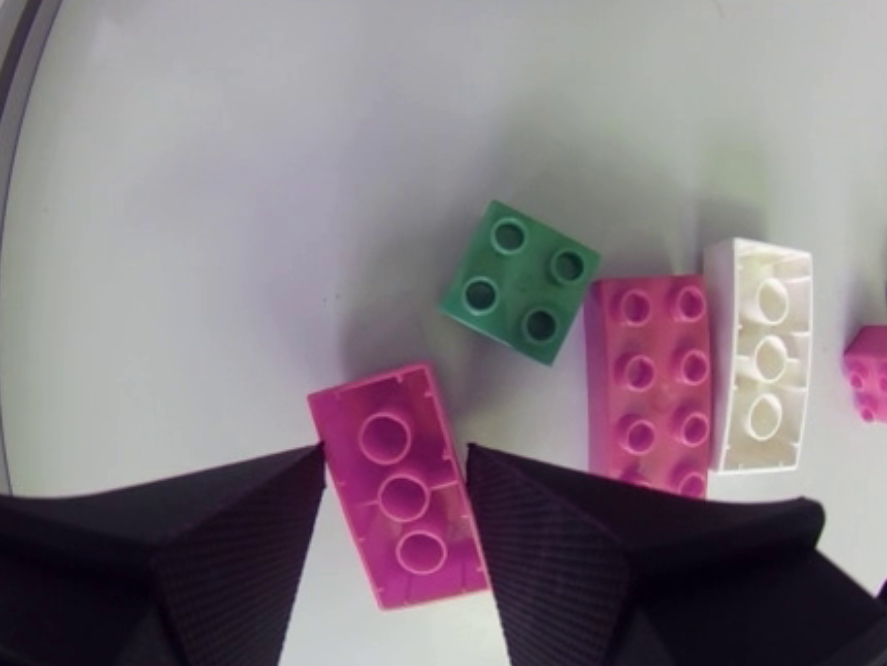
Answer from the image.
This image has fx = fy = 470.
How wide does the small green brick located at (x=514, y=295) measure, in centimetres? 3.0 cm
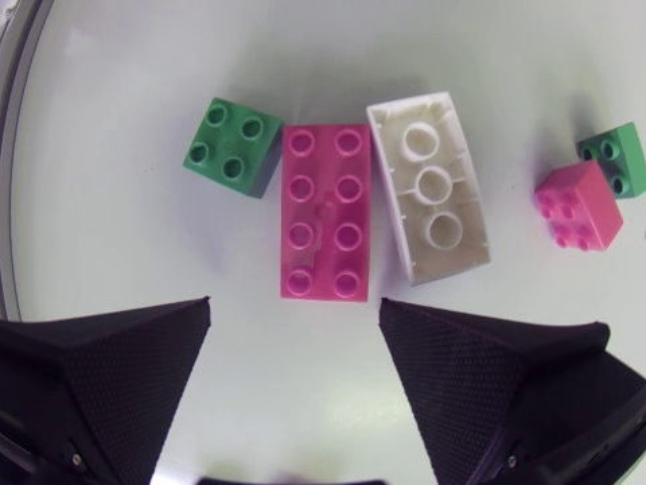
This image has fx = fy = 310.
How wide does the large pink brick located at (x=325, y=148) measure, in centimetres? 3.0 cm
